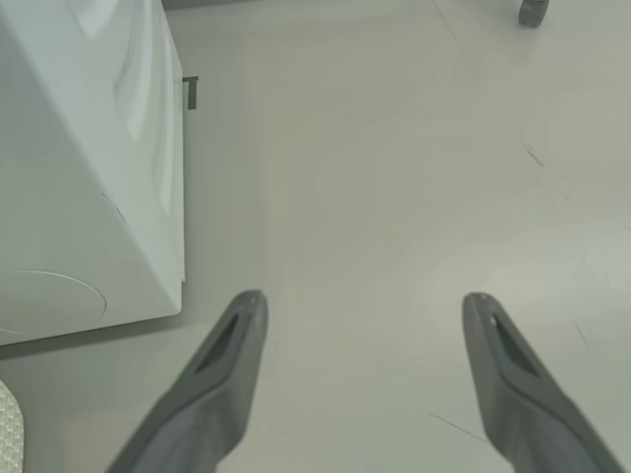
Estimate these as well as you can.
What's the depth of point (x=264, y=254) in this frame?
56.3 centimeters
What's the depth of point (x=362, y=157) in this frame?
65.7 centimeters
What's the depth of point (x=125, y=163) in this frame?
39.8 centimeters
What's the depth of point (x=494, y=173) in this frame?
62.4 centimeters
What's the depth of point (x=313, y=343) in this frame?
49.1 centimeters
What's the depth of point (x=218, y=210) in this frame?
60.9 centimeters
